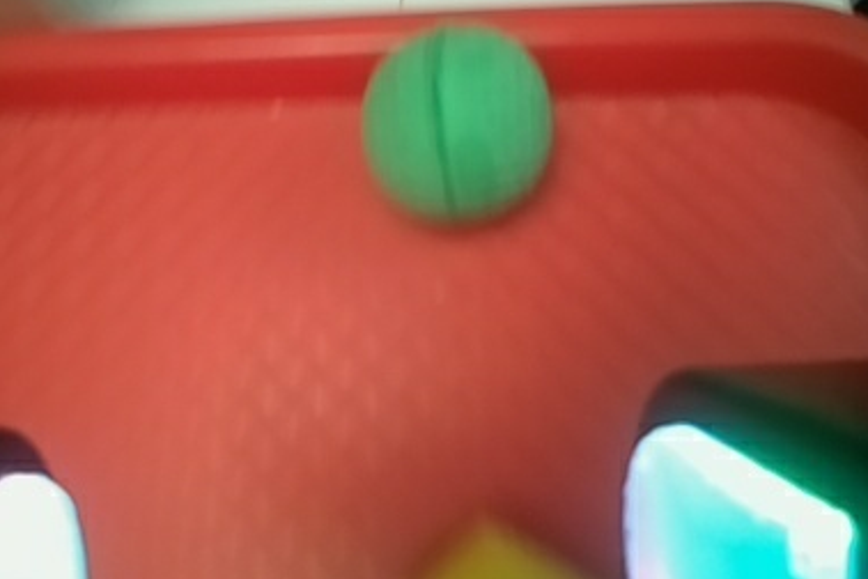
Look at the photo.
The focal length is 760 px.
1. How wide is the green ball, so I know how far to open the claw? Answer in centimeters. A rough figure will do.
Around 4 cm.
